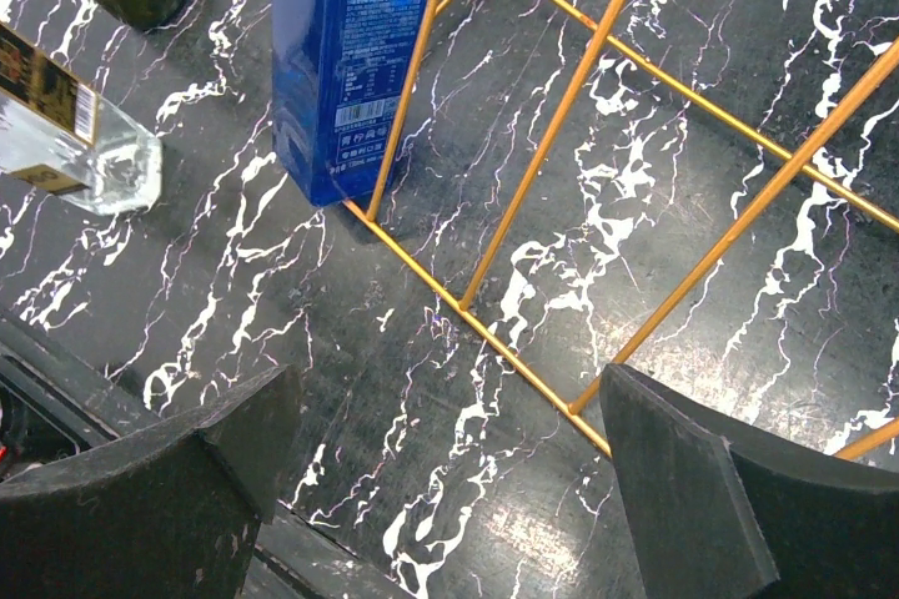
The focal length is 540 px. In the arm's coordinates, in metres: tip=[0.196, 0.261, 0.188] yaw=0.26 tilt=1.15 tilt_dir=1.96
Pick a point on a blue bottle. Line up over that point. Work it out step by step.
Blue bottle: pixel (343, 40)
Going straight down, the gripper lands at: (523, 410)
Offset right in the image ≈ -0.058 m
Offset up in the image ≈ 0.162 m
Image right, in the arm's axes = (cos(yaw), sin(yaw)) = (cos(0.26), sin(0.26)) = (0.966, 0.257)
Image up, in the arm's axes = (-sin(yaw), cos(yaw)) = (-0.257, 0.966)
Move = offset right × image right + offset up × image up = -0.058 × (0.966, 0.257) + 0.162 × (-0.257, 0.966) = (-0.098, 0.142) m
Target = tip + move = (0.196, 0.261) + (-0.098, 0.142) = (0.098, 0.403) m
Distance to move = √((-0.098)² + 0.142²) = 0.173 m
Lined up before moving (within 0.02 m)? 0.173 ≥ 0.02, so no
